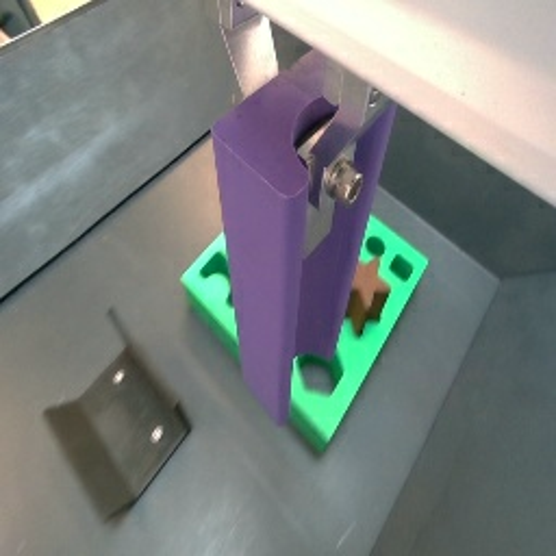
### Is the spot at pixel (292, 38) less than 100 centimetres away from where the picture was taken?
yes

### in the picture how much farther away the spot at pixel (385, 355) is than the spot at pixel (259, 220)
Report lengths in centimeters. Say it as you would aloud.
thirty-three centimetres

### Give an estimate of the distance between the spot at pixel (44, 368) and the spot at pixel (250, 205). Report lengths in centimeters. Say it as you would aloud.
forty-four centimetres

### Calculate the distance from the spot at pixel (307, 296) to the spot at pixel (259, 220). Report lengths in centimeters. Say it as you would aloud.
nine centimetres

### Can you tell how far the spot at pixel (307, 296) is from the camera in centimeters? Say it as you would aloud.
nineteen centimetres

### Give the 3D distance separating the spot at pixel (283, 326) and the spot at pixel (385, 355). Report lengths in centimeters. Say it as you would aloud.
thirty-four centimetres

